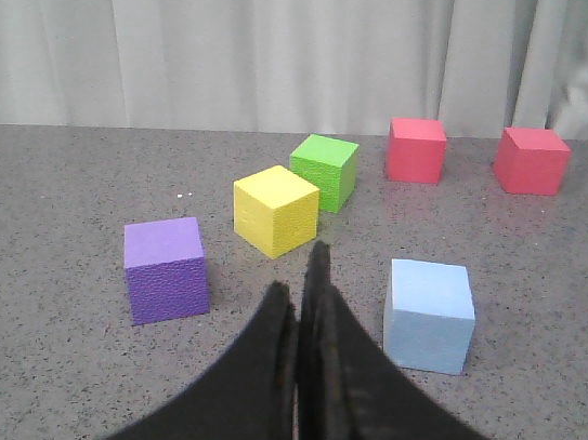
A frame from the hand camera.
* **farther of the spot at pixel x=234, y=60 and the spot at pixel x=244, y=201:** The spot at pixel x=234, y=60
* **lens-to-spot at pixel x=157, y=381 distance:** 39.9 cm
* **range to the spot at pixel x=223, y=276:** 49.8 cm
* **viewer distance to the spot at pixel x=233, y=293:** 47.8 cm
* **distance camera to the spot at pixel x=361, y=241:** 54.8 cm
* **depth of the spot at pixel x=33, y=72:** 72.6 cm
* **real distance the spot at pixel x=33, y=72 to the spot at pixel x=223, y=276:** 44.4 cm
